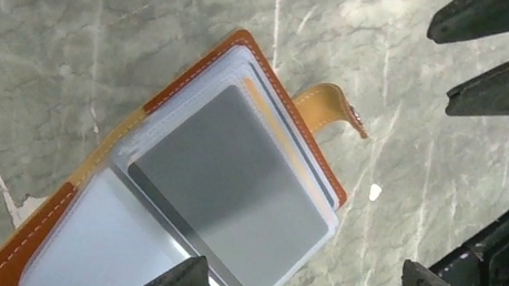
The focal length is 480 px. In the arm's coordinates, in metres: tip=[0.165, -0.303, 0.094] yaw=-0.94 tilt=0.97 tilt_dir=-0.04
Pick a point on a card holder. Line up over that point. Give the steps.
Card holder: pixel (65, 265)
Going straight down, the gripper lands at: (204, 233)
Gap right in the picture ≈ -0.057 m
Gap up in the picture ≈ 0.000 m
Picture right, in the arm's axes = (cos(yaw), sin(yaw)) = (cos(-0.94), sin(-0.94)) = (0.590, -0.808)
Picture up, in the arm's axes = (-sin(yaw), cos(yaw)) = (0.808, 0.590)
Move = gap right × picture right + gap up × picture up = -0.057 × (0.590, -0.808) + 0.000 × (0.808, 0.590) = (-0.034, 0.046) m
Target = tip + move = (0.165, -0.303) + (-0.034, 0.046) = (0.131, -0.257) m
Distance to move = √((-0.034)² + 0.046²) = 0.057 m
Lined up before the move (within 0.02 m)? 0.057 ≥ 0.02, so no
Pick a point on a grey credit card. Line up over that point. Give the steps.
Grey credit card: pixel (232, 193)
Going straight down, the gripper lands at: (204, 233)
Gap right in the picture ≈ 0.012 m
Gap up in the picture ≈ 0.015 m
Picture right, in the arm's axes = (cos(yaw), sin(yaw)) = (cos(-0.94), sin(-0.94)) = (0.590, -0.808)
Picture up, in the arm's axes = (-sin(yaw), cos(yaw)) = (0.808, 0.590)
Move = gap right × picture right + gap up × picture up = 0.012 × (0.590, -0.808) + 0.015 × (0.808, 0.590) = (0.019, -0.001) m
Target = tip + move = (0.165, -0.303) + (0.019, -0.001) = (0.184, -0.304) m
Distance to move = √(0.019² + (-0.001)²) = 0.019 m
Lined up before the move (within 0.02 m)? 0.019 < 0.02, so yes
